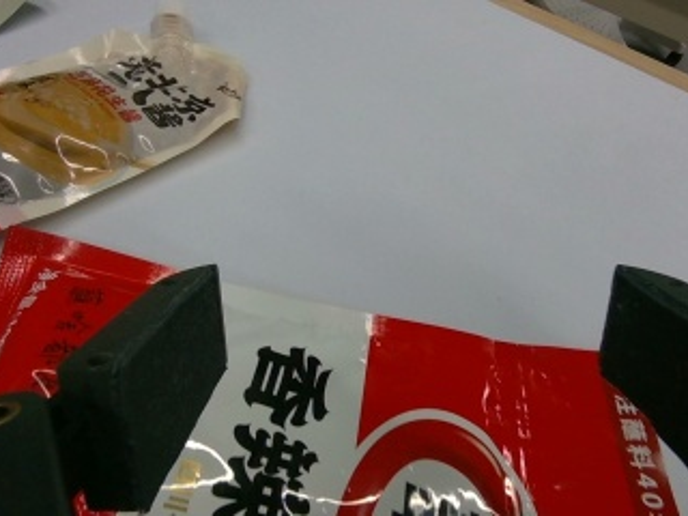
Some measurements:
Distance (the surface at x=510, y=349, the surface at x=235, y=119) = 17 cm
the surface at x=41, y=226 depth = 18 cm
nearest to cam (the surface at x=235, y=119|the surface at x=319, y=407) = the surface at x=319, y=407
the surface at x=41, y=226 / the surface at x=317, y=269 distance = 10 cm
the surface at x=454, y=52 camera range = 31 cm
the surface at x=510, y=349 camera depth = 17 cm
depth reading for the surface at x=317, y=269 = 19 cm
